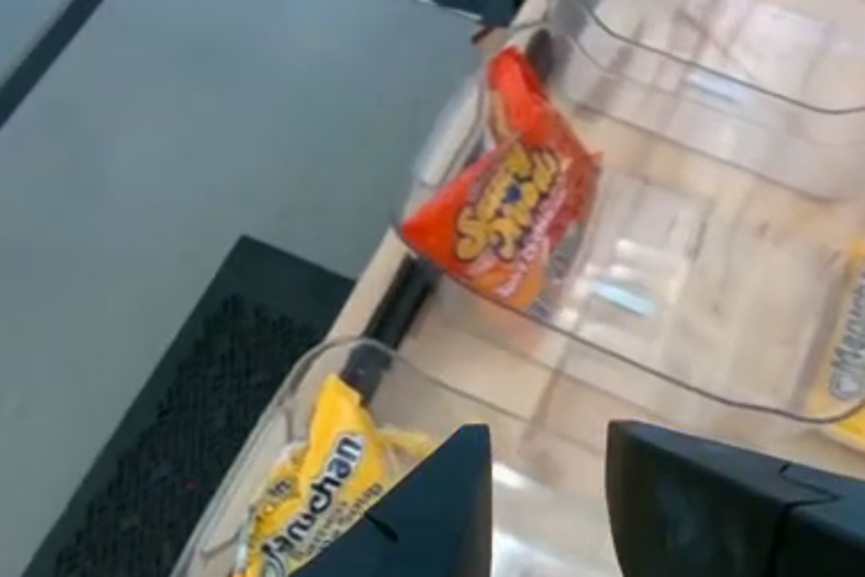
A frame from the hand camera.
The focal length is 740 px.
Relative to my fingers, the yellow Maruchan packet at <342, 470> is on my left.
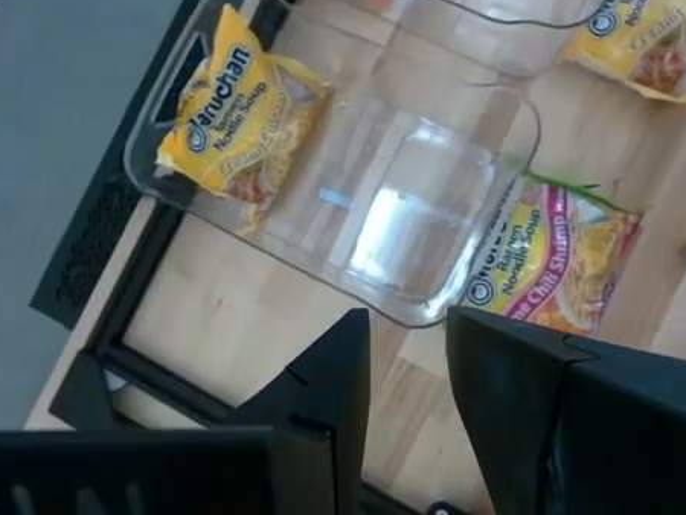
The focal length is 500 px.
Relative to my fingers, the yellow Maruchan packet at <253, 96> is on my left.
